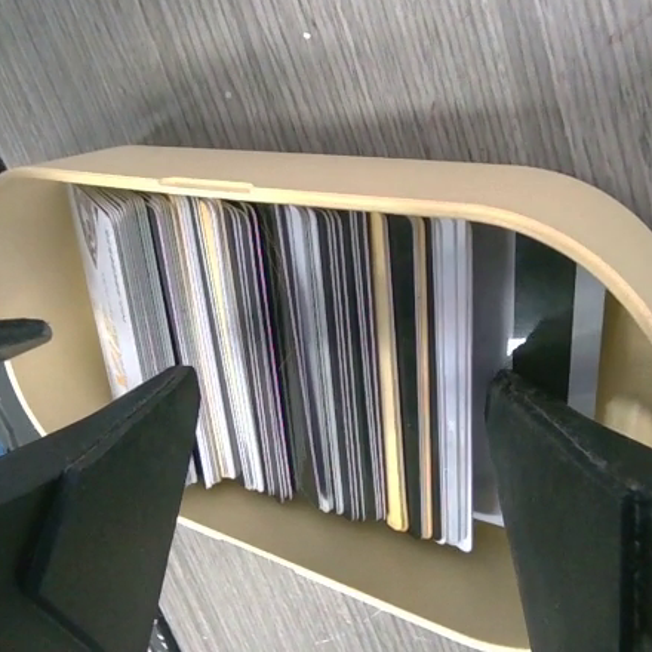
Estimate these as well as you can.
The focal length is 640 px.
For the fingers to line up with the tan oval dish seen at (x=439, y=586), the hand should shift 2.4 centimeters to the right.
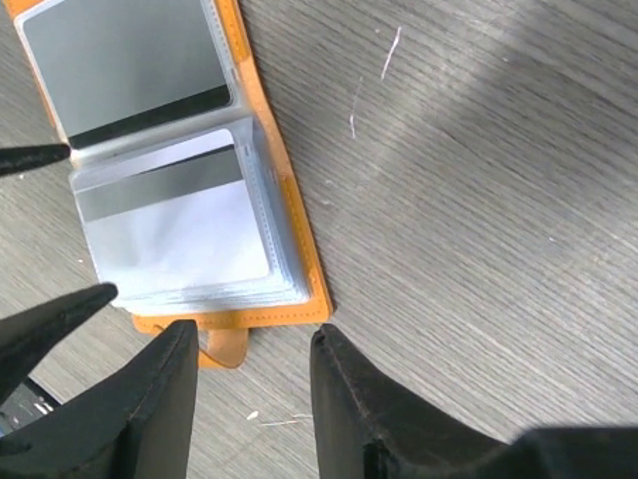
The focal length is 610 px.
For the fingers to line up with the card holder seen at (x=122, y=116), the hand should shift 5.1 centimeters to the left.
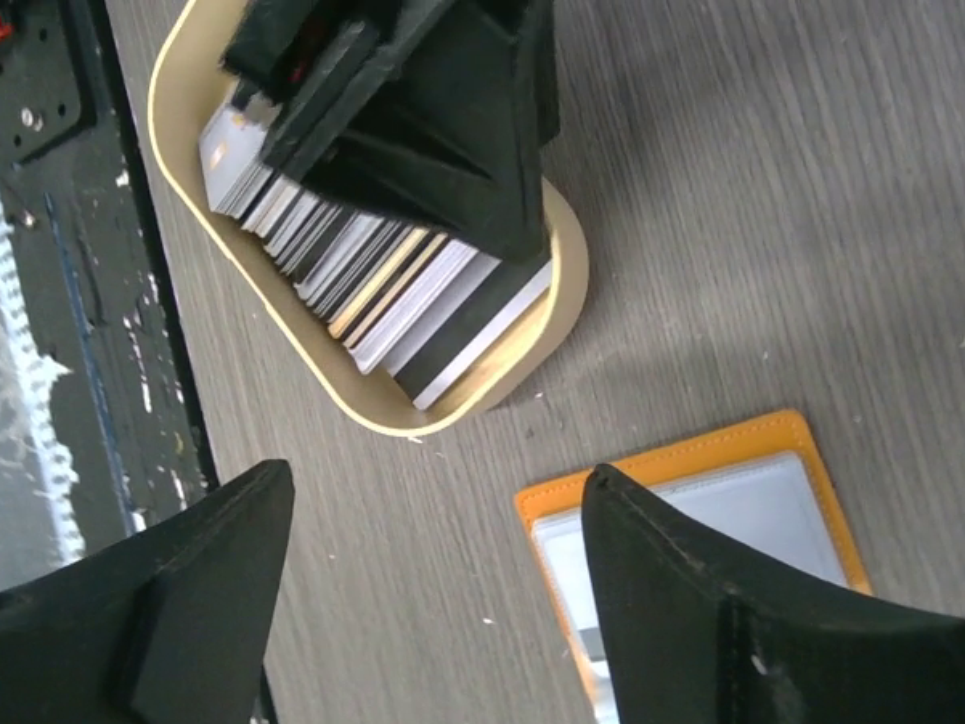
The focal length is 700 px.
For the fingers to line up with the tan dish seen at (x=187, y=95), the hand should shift 10.2 centimeters to the left.
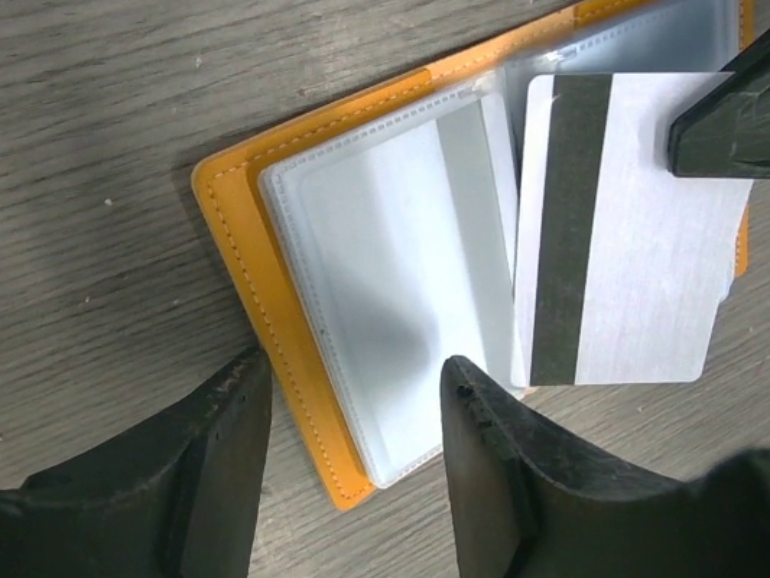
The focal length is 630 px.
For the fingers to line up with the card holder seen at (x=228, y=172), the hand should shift 2.4 centimeters to the left.
